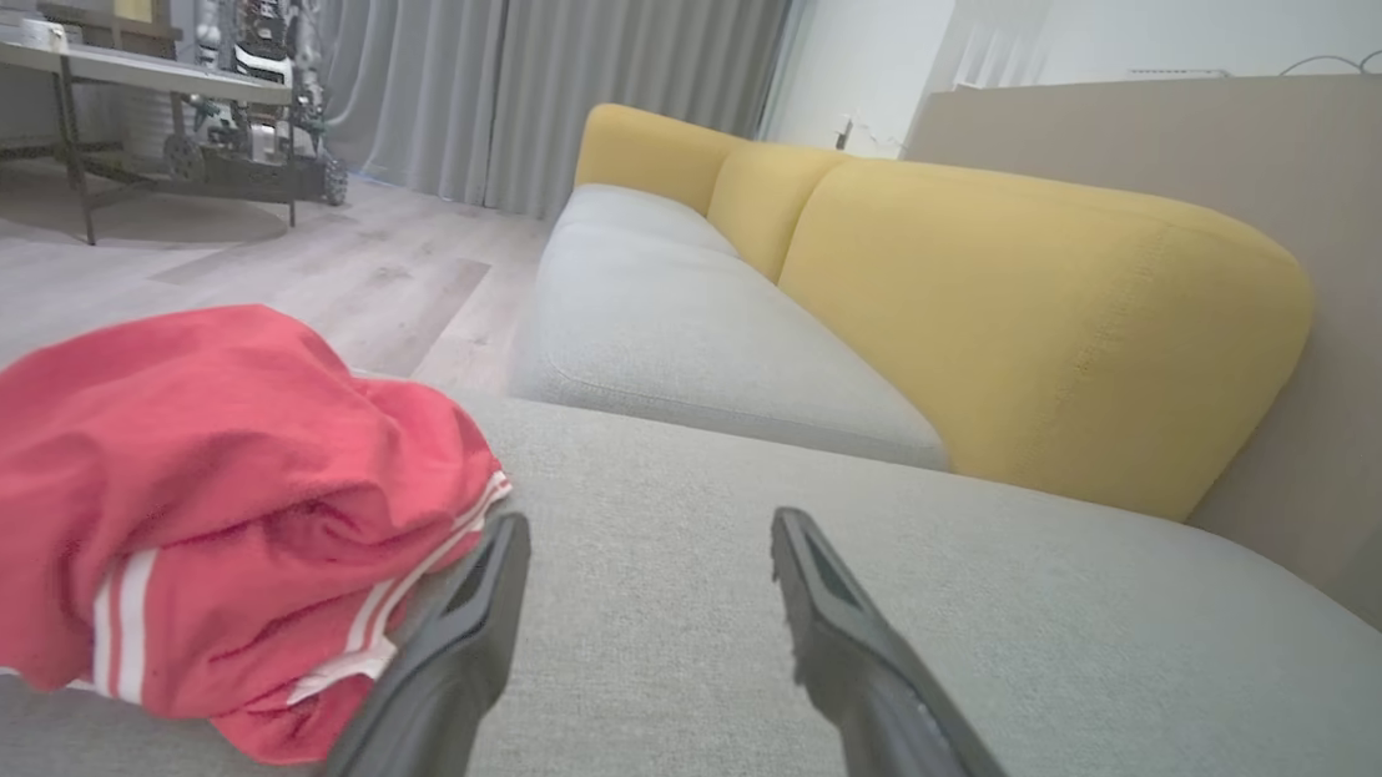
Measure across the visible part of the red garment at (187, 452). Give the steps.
True span ≈ 15.8 cm
Opposite edges: (112, 695), (233, 307)
Span in the image = √((233 - 112)² + (695 - 307)²) = 406 px
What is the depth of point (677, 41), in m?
3.039
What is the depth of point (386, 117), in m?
3.074
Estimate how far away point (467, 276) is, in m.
2.021
